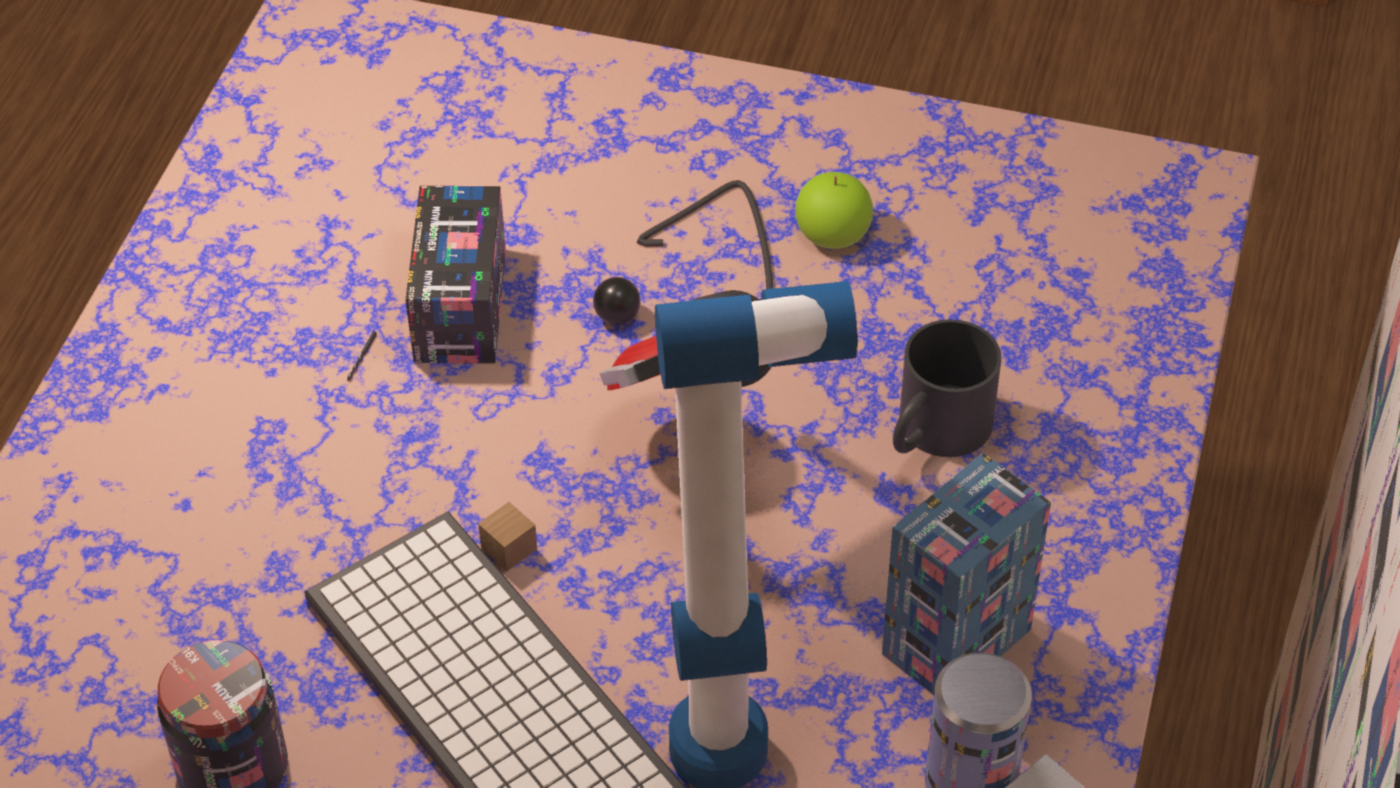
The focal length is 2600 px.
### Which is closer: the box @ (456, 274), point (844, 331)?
Point (844, 331).

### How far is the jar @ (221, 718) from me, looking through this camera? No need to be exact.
Approximately 1.8 m.

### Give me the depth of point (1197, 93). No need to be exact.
Approximately 3.6 m.

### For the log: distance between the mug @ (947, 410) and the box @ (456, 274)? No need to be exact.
Approximately 0.4 m.

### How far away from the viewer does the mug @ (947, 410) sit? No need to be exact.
Approximately 2.0 m.

